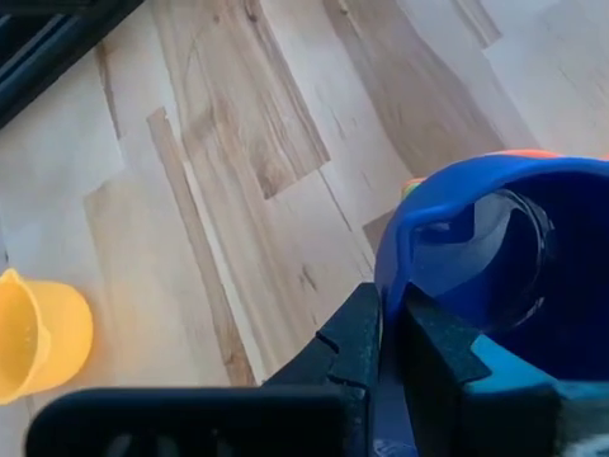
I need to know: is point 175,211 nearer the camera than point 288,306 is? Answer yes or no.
No

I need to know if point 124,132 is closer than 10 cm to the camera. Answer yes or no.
No

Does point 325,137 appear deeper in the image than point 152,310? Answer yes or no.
No

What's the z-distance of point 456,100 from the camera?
That's 18.7 cm.

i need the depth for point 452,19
About 19.3 cm.

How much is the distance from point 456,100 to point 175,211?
It's about 17.5 cm.

